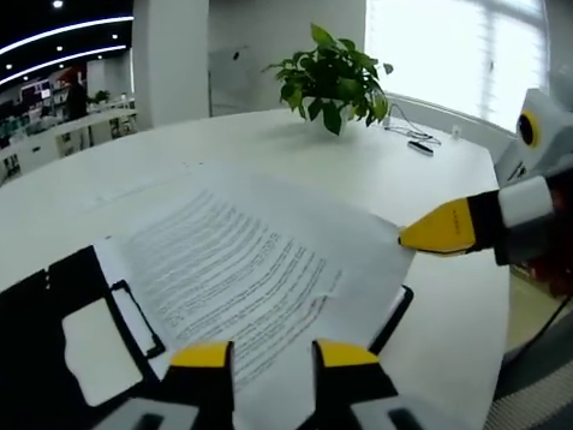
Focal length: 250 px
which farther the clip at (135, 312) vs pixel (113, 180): pixel (113, 180)
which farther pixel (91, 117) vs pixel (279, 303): pixel (91, 117)
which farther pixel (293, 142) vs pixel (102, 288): pixel (293, 142)
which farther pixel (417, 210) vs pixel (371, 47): pixel (371, 47)
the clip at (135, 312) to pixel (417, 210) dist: 41.7 cm
